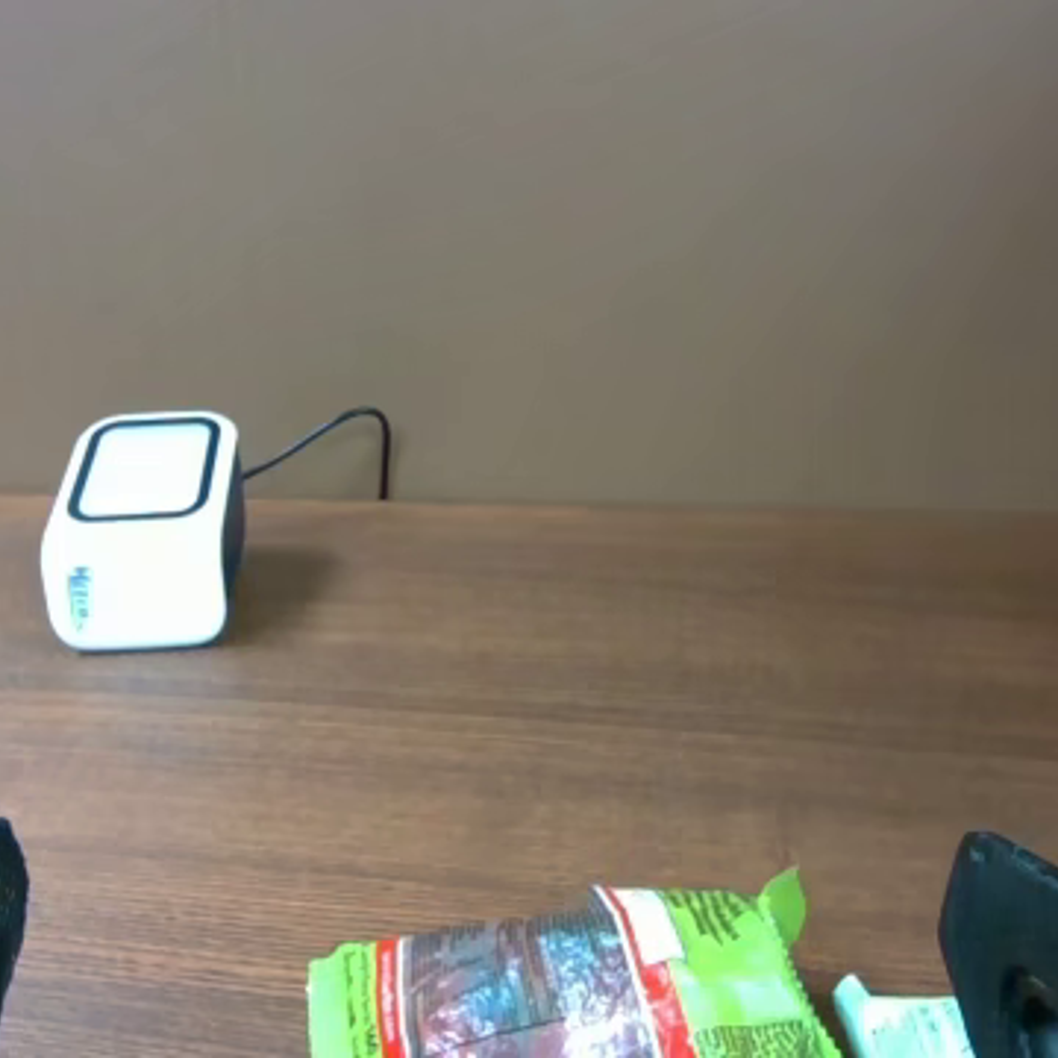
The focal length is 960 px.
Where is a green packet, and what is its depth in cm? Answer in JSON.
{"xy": [648, 974], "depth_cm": 24.0}
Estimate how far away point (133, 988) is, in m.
0.302
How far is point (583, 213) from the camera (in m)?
0.550
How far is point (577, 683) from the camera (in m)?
0.446
